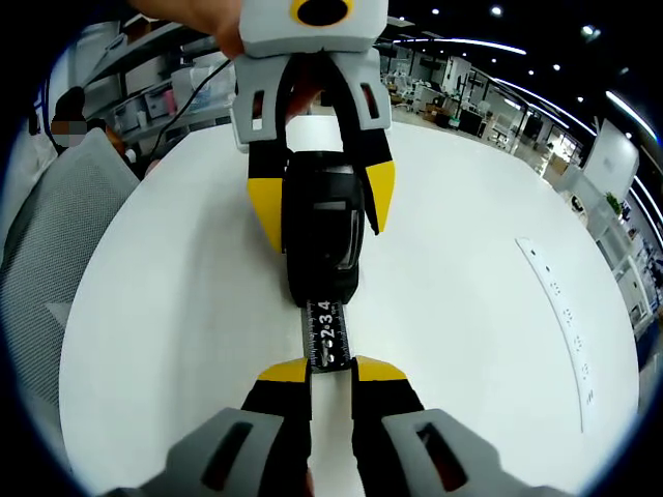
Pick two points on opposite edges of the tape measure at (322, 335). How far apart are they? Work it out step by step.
True size ≈ 2.3 cm
Edge pixels: (308, 338), (346, 332)
Size in the image = √((346 − 308)² + (338 − 332)²) = 38 px
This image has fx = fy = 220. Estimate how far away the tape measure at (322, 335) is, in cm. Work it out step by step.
Depth = focal length × true size / size in the image = 220 × 2.3 / 38 = 13.3 cm
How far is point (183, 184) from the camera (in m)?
0.239
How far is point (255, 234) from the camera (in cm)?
18.7
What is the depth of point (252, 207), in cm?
21.1
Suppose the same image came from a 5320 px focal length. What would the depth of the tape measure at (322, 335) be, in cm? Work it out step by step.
Depth = focal length × true size / size in the image = 5320 × 2.3 / 38 = 322.0 cm
